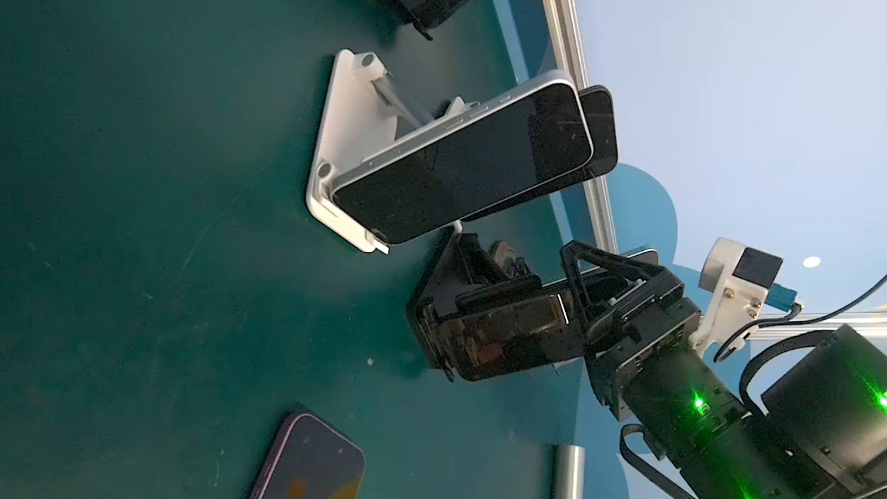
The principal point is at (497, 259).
Report x, y, z in centimeters for the phone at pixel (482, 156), relative to the camera, with axes x right, y down, z forward.
(-0.3, -7.9, 26.4)
Compute the position of the silver cylinder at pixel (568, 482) relative to the camera in centimeters. Axis convention: x right, y down, z forward.
(12.5, 25.2, 74.7)
